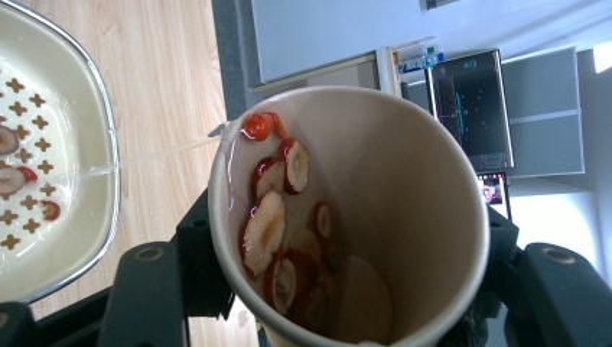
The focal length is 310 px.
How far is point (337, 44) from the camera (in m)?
1.446
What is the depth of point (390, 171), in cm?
11.1
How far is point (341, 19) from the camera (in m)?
1.424
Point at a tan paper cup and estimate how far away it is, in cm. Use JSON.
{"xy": [394, 177], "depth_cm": 11.0}
